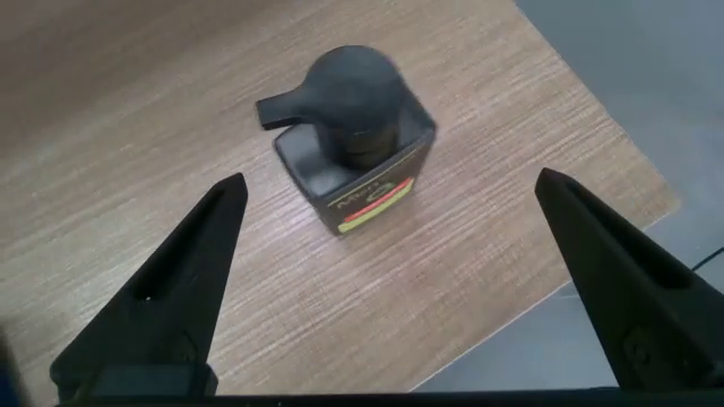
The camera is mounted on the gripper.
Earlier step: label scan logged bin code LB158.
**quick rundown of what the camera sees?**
A dark pump bottle with a red and yellow-green stripe stands on a wood-grain table. Black gripper fingers come in from the left and right, and a grey surface shows beyond the table edge.

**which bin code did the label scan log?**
LB158

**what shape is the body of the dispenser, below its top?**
Boxy, with flat sides

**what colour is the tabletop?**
The tabletop is light brown with a wood grain.

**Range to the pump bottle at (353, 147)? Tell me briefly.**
About 12.7 centimetres from the camera.

